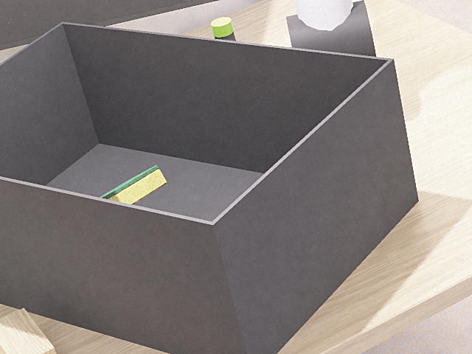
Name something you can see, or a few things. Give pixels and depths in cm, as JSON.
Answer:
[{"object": "sponge", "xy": [137, 186], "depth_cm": 186.2}]

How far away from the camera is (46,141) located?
2.124 m

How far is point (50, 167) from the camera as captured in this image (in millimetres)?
2139

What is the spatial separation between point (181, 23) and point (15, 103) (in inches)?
22.12

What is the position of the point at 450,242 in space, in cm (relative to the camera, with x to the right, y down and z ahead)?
(27.8, 8.5, 177.1)

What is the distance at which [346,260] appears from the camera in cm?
174.3

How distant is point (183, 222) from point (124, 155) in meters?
0.645

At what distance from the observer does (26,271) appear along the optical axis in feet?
5.873

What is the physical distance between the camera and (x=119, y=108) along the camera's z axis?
2142 mm

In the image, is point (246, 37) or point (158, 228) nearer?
point (158, 228)

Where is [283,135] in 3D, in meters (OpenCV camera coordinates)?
(0.068, -0.060, 1.953)

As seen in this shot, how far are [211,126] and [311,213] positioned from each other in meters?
0.412

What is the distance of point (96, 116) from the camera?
2187 mm

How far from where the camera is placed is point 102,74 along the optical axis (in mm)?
2121

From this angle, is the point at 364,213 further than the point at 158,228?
Yes

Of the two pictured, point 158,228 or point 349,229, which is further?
point 349,229

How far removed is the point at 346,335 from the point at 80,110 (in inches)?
28.08

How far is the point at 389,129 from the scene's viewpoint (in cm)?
178.1
